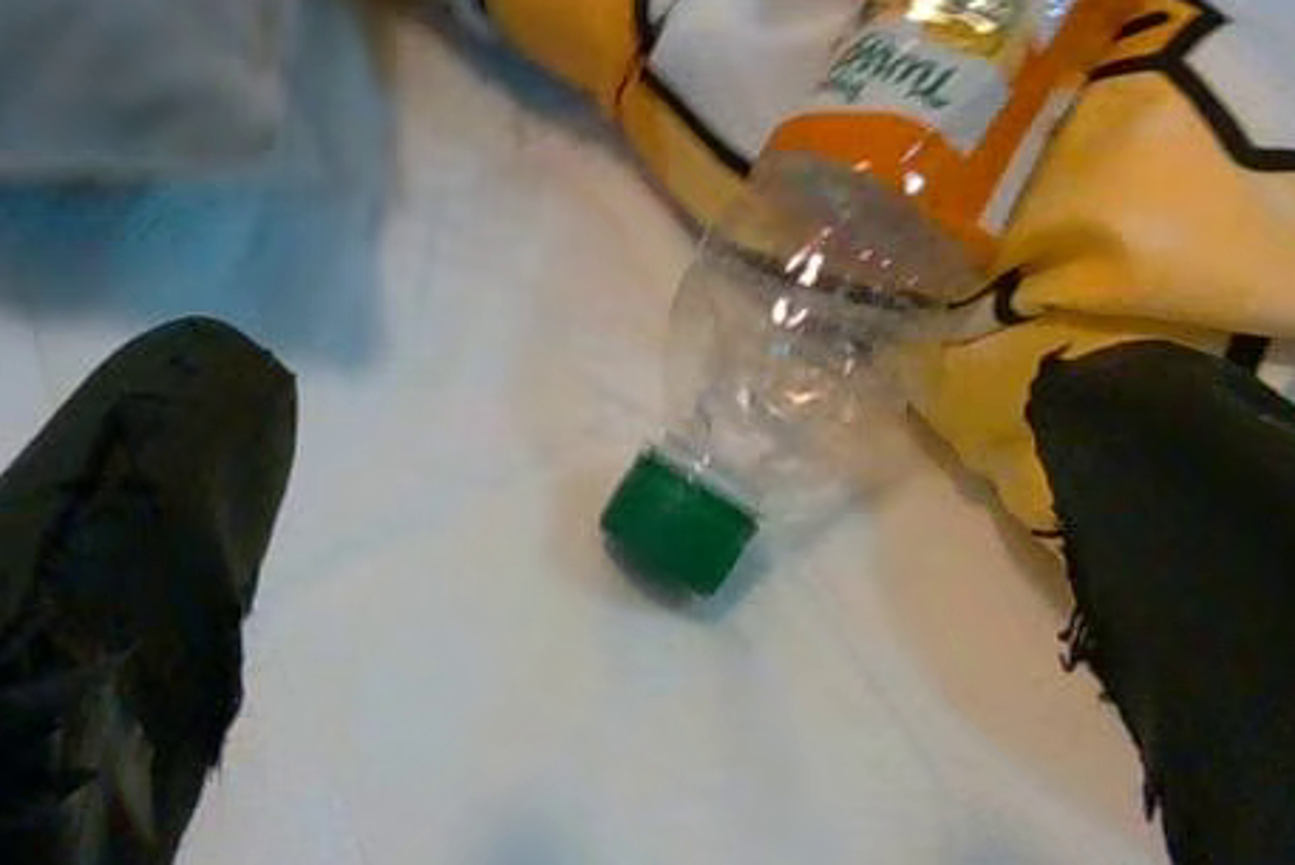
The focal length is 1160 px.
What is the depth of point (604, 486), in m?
0.26
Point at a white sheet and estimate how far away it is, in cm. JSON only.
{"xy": [500, 761], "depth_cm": 22.5}
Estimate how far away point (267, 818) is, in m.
0.22
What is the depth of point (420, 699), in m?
0.23
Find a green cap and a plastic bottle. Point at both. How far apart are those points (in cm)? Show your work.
Green cap: pixel (675, 528), depth ≈ 23.7 cm
Plastic bottle: pixel (865, 222), depth ≈ 24.3 cm
Gap across the image ≈ 7.5 cm
Depth gap = 24.3 - 23.7 = 0.6 cm
Straight-line distance = √(gap across the image² + depth gap²) = √(7.5² + 0.6²) = 7.5 cm
